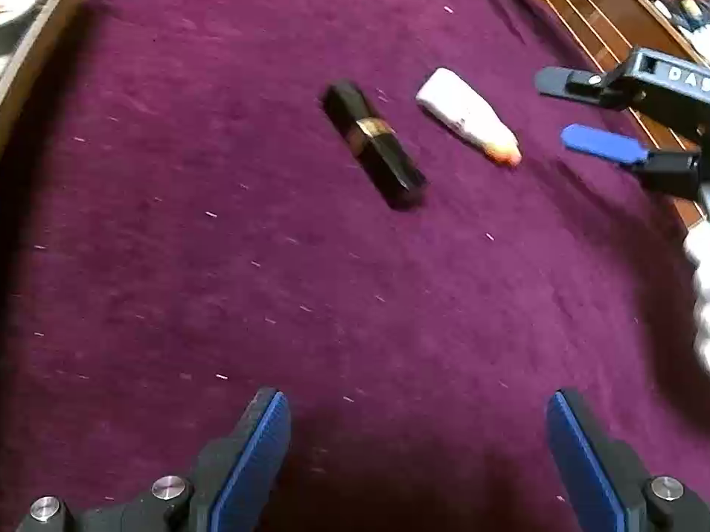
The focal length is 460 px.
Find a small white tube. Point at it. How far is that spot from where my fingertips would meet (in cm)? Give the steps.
Where the fingertips would meet: pixel (412, 397), depth: about 13.1 cm
Small white tube: pixel (466, 115), depth: about 26.3 cm
Ahead = object depth - fingertip depth = 26.3 - 13.1 = 13.2 cm
Right of the fingertips: about 3.2 cm
Down from the fingertips: about -13.3 cm
Total distance = sqrt(ahead^2 + right^2 + down^2) = sqrt(13.2^2 + 3.2^2 + (-13.3)^2) = 19.0 cm
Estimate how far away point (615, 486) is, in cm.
7.5
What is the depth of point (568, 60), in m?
0.438
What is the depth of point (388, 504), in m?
0.146
